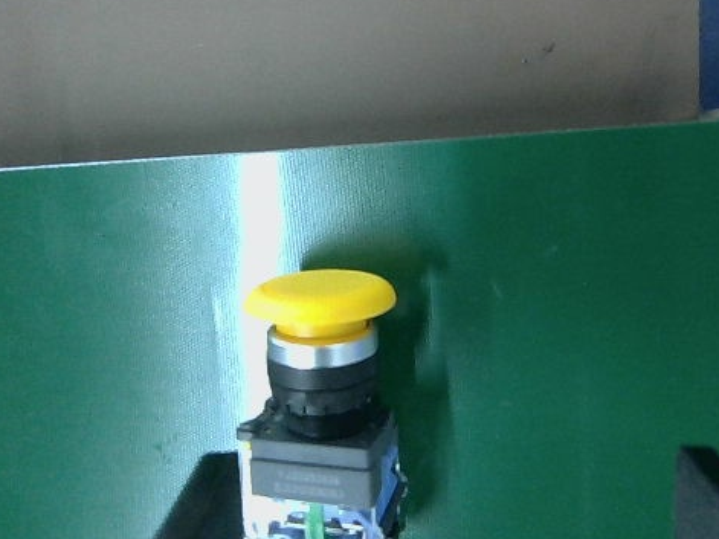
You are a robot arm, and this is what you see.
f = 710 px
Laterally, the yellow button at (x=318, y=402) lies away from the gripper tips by 33 millimetres to the left.
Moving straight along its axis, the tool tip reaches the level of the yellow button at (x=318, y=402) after 21 millimetres.
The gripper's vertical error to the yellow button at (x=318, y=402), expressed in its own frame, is 6 millimetres up.
